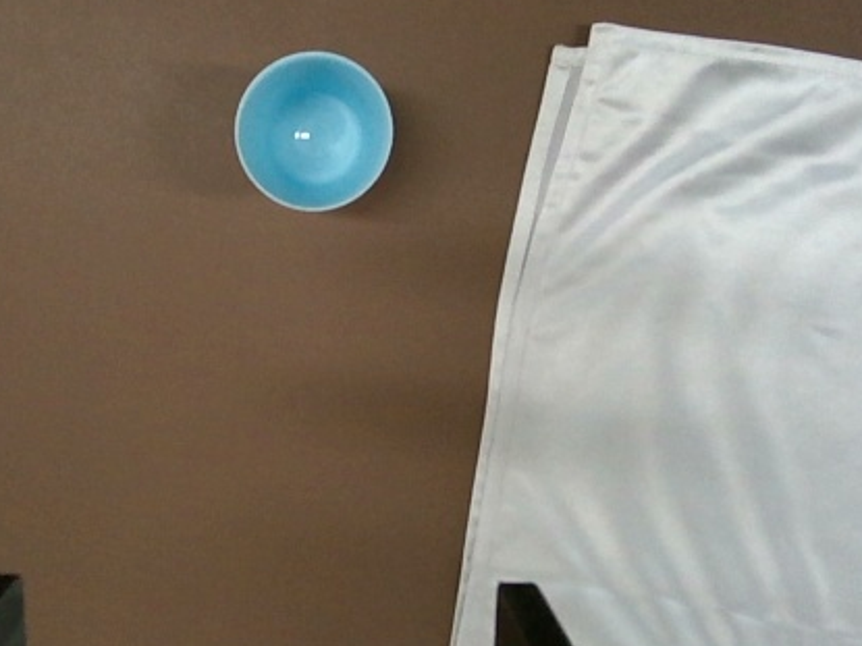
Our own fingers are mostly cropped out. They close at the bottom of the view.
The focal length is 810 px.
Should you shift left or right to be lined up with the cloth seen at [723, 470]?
right
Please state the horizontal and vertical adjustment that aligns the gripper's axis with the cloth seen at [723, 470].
10.5 inches right / 2.6 inches down
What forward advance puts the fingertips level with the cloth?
around 13.1 inches
